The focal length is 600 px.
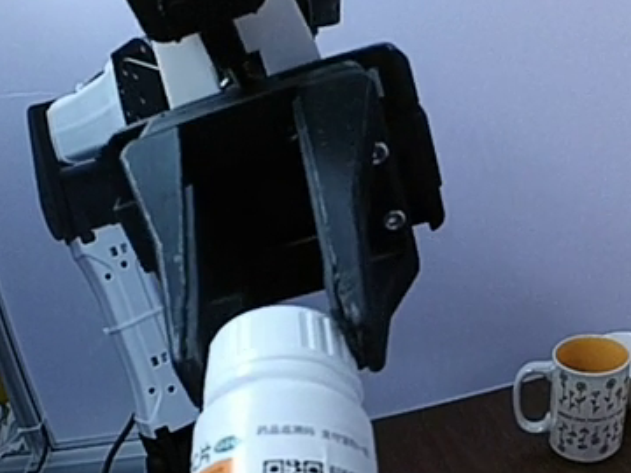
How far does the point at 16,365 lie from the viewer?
708 mm

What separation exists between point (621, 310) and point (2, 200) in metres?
0.887

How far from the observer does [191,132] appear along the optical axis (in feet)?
0.535

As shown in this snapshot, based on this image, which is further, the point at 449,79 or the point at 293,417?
the point at 449,79

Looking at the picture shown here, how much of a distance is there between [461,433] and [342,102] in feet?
2.047

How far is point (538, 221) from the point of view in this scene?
77.3cm

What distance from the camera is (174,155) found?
0.501ft

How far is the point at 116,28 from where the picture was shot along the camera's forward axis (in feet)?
2.085

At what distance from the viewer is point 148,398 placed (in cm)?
49.6

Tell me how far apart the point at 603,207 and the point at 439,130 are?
0.919 ft

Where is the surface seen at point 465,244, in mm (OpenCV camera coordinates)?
(196, 10, 765)

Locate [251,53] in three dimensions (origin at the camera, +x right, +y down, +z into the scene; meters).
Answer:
(-0.019, -0.054, 0.171)

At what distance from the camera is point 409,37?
68.8 cm

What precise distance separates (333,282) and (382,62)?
88mm

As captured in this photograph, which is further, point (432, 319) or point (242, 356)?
point (432, 319)

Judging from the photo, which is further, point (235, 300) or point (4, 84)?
point (4, 84)

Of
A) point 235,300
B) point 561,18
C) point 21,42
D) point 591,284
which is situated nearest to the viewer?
point 235,300

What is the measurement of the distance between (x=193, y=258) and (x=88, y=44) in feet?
1.975

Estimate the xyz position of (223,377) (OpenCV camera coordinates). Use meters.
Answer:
(-0.016, 0.024, 0.099)

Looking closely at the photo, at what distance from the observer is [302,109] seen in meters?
0.150

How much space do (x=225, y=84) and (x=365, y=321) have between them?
0.324 feet

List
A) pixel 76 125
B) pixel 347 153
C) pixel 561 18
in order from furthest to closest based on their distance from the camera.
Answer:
pixel 561 18 → pixel 76 125 → pixel 347 153

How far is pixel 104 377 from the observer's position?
738 millimetres
